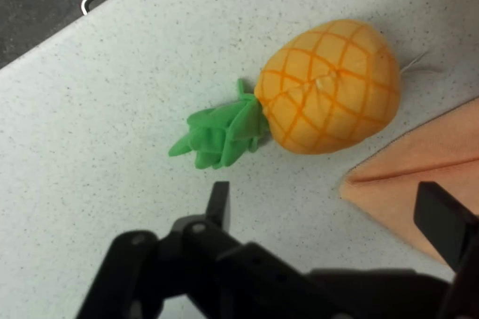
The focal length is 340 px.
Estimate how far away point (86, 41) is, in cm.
25.8
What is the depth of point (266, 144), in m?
0.302
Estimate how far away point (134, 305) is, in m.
0.084
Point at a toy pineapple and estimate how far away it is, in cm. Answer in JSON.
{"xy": [324, 100], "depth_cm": 21.5}
